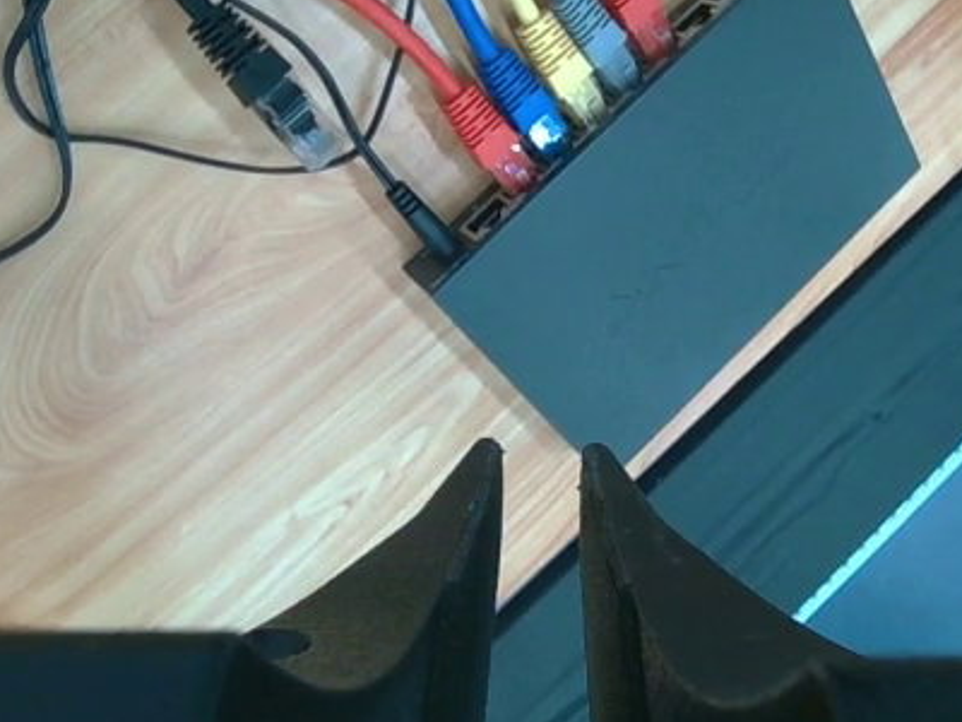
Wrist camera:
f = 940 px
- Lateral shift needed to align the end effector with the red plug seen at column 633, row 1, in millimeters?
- right: 26 mm
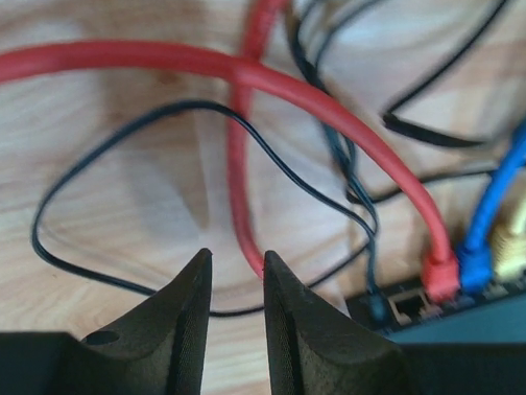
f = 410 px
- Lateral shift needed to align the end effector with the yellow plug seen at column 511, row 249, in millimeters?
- right: 113 mm
